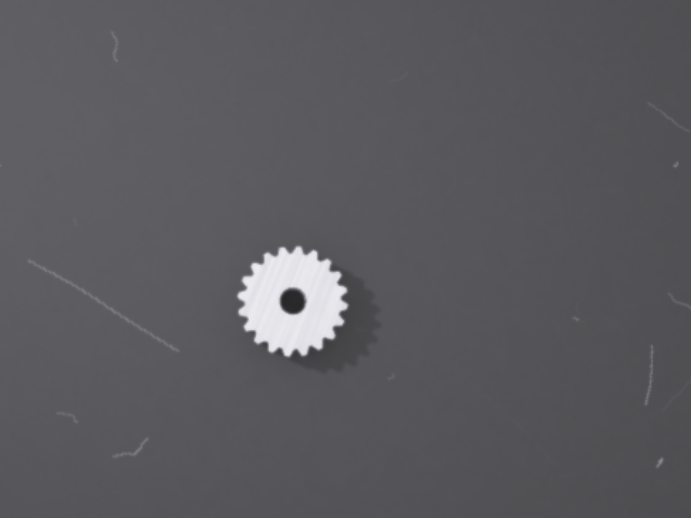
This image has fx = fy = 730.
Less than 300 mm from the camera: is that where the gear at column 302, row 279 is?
yes

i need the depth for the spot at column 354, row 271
Depth: 233 mm.

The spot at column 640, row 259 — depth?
It's 243 mm away.

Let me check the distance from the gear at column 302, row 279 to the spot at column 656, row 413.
approx 122 mm

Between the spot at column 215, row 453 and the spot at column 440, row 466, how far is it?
Approximately 69 mm.

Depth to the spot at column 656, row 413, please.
Roughly 238 mm.

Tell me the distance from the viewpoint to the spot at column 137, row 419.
About 222 mm from the camera.

